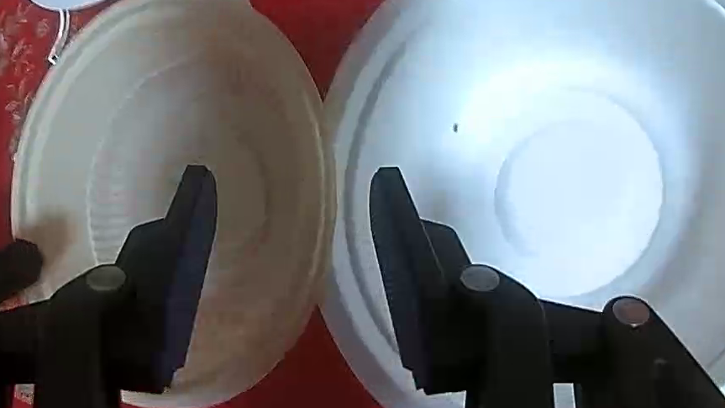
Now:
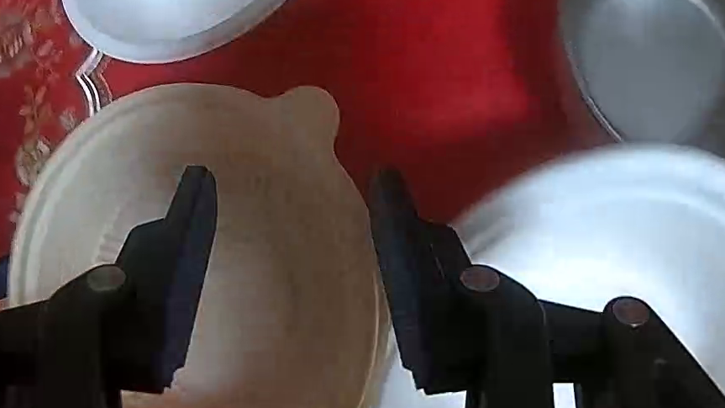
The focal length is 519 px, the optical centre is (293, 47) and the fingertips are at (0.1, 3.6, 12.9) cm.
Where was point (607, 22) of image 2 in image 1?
out of view
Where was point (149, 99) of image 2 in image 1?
[103, 23]
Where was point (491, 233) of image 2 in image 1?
[400, 28]
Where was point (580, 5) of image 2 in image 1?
out of view
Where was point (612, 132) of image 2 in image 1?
out of view
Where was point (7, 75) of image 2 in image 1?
out of view
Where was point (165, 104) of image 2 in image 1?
[117, 24]
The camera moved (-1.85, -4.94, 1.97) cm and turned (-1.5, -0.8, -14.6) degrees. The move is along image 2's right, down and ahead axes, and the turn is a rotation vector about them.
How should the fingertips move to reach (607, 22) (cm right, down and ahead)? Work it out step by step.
In image 1: out of view, so can't triangulate
Depth by eye ≈ 16.9 cm
Right of the camera ≈ 11.8 cm
Down from the camera ≈ -0.9 cm
Offset = (right, down, depth) − fingertips = (11.8, -0.9, 16.9) − (0.1, 3.6, 12.9) = (11.7, -4.5, 4.0) cm
Is that point where the fingertips would close? no
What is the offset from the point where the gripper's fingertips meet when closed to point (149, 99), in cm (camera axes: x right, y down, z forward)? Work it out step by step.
In image 1: (103, 23)
Lens distortion: small
Corrected for the turn = (103, 23) rotated by (1.5, 0.8, 14.6) degrees = (124, -36)
Shift in y = -36 − 99 = -135 px
Pixels from centre = -36 − 47 = -83 px
Depth = (focal length × move down − pixels from centre × move ahead) ÷ shift = (519 × (-4.94) − (-83) × 1.97) ÷ (-135) = (-2563.86 − (-163.51)) ÷ (-135) = -2400.35 ÷ (-135) = 17.8 cm
Right of the camera ≈ -5.1 cm
Down from the camera ≈ 1.8 cm
Offset = (right, down, depth) − fingertips = (-5.1, 1.8, 17.8) − (0.1, 3.6, 12.9) = (-5.2, -1.8, 4.9) cm
Is that point where the fingertips would close? no
